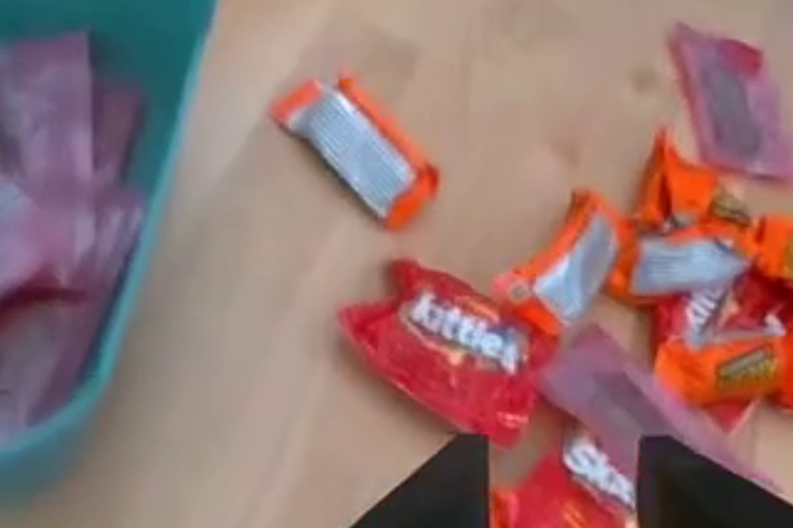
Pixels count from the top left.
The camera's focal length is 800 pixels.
If the jaws kept going straight ahead, would they pass within 3 centimeters of the red packet near [460, 354]? Reply YES or NO.
NO
Relative to the hand, does the pink wrapper near [730, 90] fall on the left or right? Tell me briefly.
Right, as far as I can tell.
How far should the end effector advance along its axis to be level with the red packet near [460, 354]? A rough figure will do. Tell me briefly.
I'd say 19 centimeters.
Compute the distance along the gripper's forward axis from the finger tips to the pink wrapper near [730, 90]. A rough figure will do. Tell me briefly.
Around 40 centimeters forward.
